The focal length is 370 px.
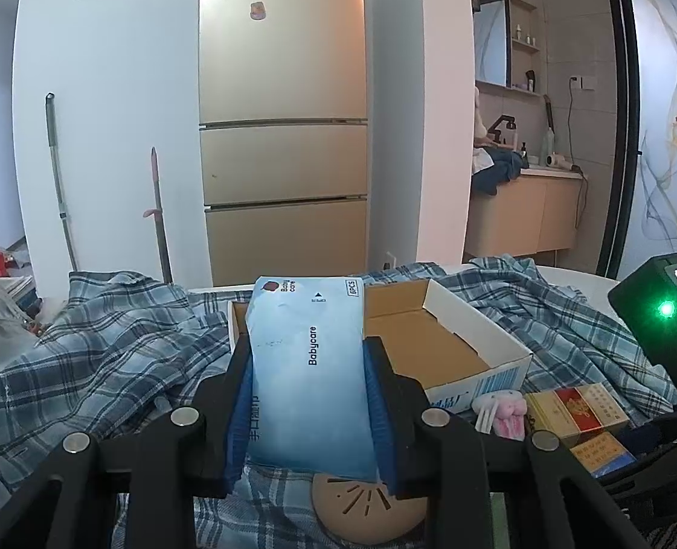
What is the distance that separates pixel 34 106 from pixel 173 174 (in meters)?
0.762

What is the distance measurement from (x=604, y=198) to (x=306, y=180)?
5.488 ft

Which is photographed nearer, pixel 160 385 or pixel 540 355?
pixel 160 385

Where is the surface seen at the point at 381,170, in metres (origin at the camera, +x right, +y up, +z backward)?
(0.202, 0.470, -1.635)

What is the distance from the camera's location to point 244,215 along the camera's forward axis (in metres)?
1.094

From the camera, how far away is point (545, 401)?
256 millimetres

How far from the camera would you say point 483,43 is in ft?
5.654

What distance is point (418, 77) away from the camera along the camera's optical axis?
1.216 m

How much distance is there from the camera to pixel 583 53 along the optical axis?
1.505 metres

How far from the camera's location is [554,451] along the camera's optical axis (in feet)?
0.195

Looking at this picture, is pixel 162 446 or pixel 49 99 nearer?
pixel 162 446

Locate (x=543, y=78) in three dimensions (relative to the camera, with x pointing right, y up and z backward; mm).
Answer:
(1293, 1169, -1791)

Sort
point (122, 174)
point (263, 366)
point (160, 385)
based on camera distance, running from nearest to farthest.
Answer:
point (263, 366) → point (160, 385) → point (122, 174)

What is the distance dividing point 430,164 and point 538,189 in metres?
0.606

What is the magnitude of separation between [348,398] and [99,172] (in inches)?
65.08

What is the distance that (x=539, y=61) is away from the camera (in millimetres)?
1743

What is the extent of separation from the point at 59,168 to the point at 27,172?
18.1 cm

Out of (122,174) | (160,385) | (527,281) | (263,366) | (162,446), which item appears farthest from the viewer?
(122,174)

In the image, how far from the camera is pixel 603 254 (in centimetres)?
172.6

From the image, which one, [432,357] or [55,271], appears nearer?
[432,357]

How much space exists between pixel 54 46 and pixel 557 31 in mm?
2708

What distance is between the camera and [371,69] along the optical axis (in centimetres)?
156.1

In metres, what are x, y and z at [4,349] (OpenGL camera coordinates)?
(-0.331, -0.083, -0.254)
